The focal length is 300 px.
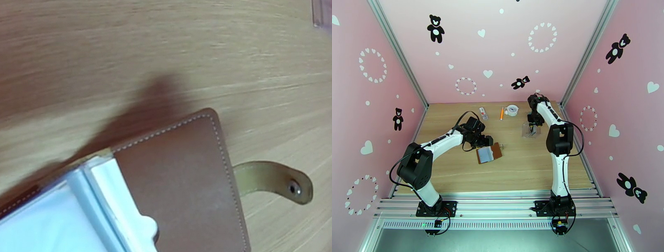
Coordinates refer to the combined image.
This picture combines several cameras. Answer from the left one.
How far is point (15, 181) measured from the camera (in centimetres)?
13.1

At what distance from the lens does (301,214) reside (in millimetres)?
276

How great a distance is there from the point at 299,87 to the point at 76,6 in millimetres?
199

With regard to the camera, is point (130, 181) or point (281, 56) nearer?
point (130, 181)

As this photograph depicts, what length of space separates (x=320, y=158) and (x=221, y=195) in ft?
0.596

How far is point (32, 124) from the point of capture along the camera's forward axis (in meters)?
0.133

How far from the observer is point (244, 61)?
20.4 centimetres

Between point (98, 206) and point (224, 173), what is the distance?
0.070 metres

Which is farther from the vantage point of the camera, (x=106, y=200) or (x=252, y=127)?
(x=252, y=127)

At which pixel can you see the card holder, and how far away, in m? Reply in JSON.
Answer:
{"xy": [184, 198], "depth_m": 0.158}

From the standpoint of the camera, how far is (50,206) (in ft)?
0.431

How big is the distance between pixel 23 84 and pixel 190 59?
9.9cm

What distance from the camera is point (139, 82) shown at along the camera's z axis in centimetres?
16.2

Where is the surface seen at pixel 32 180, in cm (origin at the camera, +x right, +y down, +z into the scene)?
(-6.7, 2.6, 13.6)

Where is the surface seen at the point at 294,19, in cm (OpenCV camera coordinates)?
(11.6, -9.9, 23.4)

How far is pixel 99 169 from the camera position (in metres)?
0.144

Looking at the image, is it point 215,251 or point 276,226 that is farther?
point 276,226

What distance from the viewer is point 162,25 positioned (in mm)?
166
